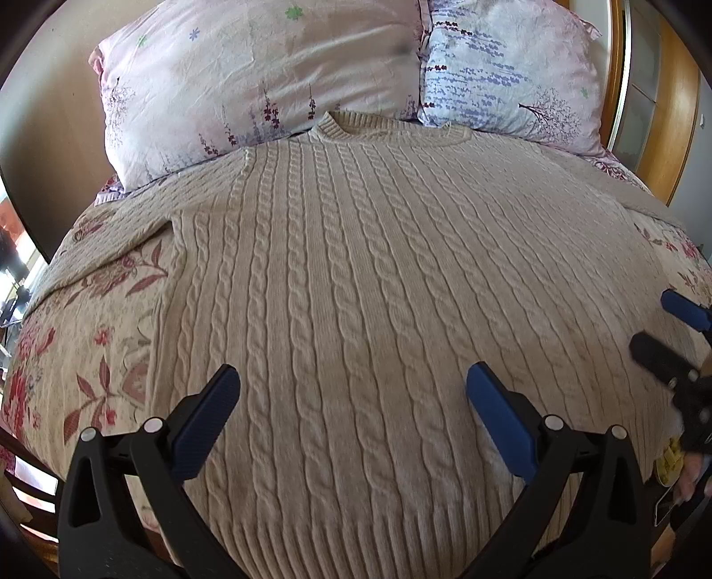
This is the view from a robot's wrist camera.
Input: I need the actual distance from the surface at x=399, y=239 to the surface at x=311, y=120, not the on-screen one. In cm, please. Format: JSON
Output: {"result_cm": 27.0}
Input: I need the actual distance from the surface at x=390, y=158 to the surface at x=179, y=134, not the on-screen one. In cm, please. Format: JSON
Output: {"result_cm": 29.6}
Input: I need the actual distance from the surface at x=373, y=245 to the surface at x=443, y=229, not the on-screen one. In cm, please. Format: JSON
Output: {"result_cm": 5.5}
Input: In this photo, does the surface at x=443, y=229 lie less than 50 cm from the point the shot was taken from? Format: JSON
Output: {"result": true}
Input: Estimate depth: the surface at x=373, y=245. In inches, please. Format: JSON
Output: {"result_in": 7.0}
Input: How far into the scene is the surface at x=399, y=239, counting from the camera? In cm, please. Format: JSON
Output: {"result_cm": 18.2}
